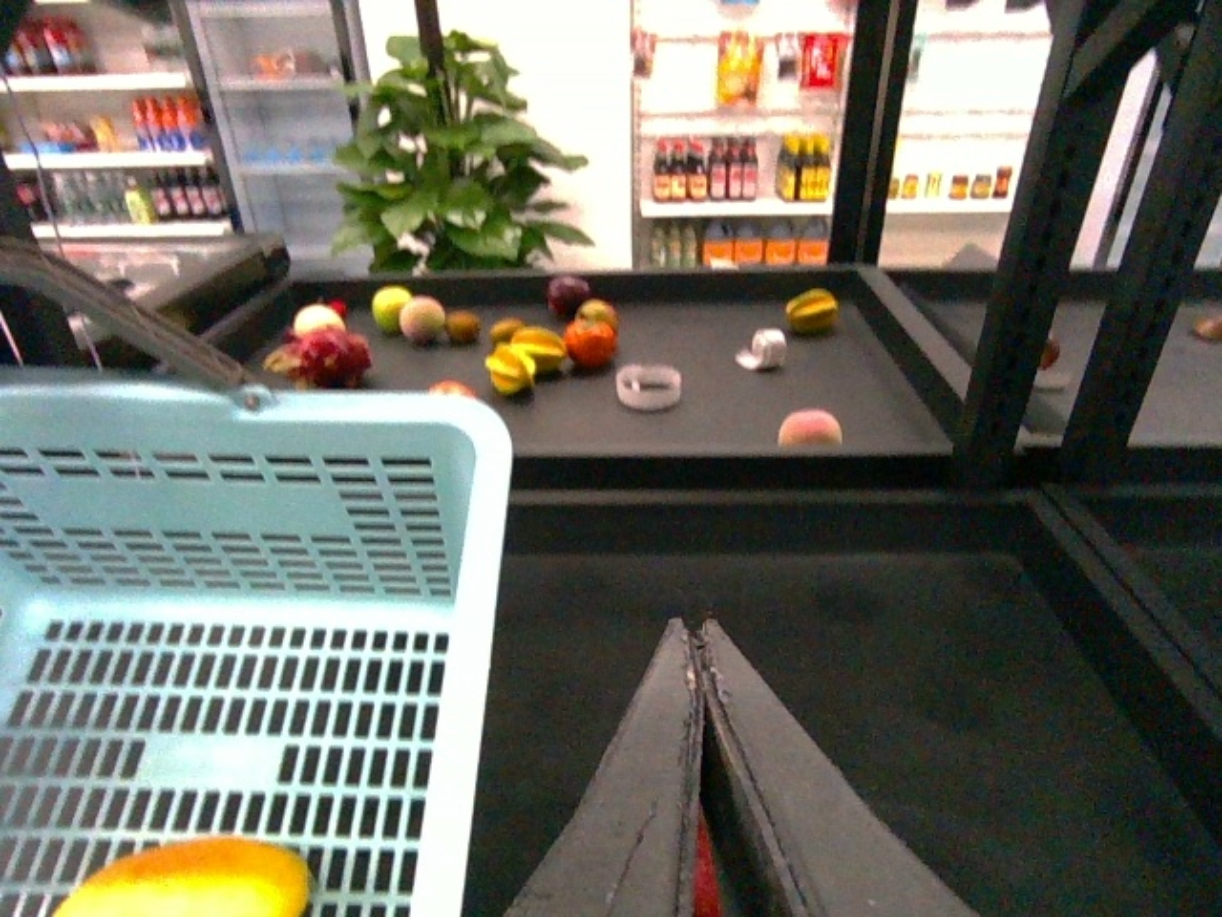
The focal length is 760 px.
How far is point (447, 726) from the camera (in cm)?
30.0
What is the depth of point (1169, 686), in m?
0.60
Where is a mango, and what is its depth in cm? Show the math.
Pixel: (191, 877)
Endpoints: (92, 876), (310, 876)
Size in pixels = 310 − 92 = 218 px
True size ≈ 10.7 cm
Depth = focal length × true size ÷ size in pixels = 760 × 10.7 ÷ 218 = 37.3 cm
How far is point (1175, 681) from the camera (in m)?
0.59
